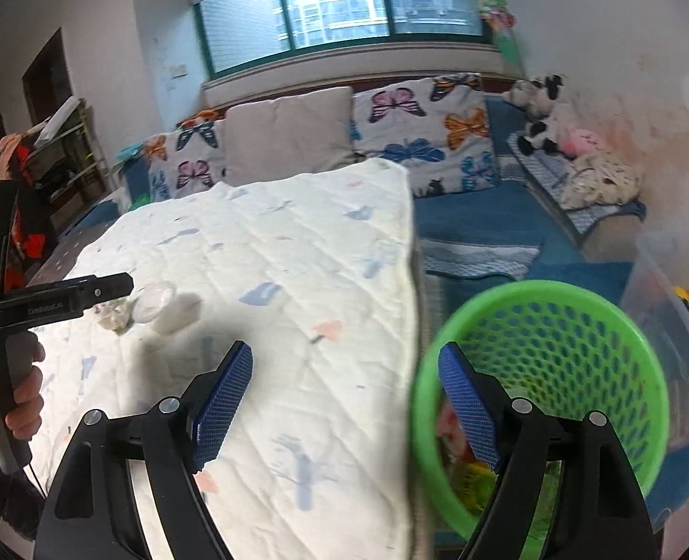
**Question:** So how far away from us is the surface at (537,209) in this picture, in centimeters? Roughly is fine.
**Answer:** 89 cm.

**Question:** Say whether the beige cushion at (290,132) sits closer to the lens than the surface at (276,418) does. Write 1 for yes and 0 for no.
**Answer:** 0

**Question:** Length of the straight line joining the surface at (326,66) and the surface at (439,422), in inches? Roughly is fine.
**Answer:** 77 in.

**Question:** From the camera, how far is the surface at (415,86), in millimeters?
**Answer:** 918 mm.

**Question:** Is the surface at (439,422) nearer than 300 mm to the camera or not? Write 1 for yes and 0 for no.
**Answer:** 1

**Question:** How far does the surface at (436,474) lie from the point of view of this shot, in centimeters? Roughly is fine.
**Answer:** 16 cm.

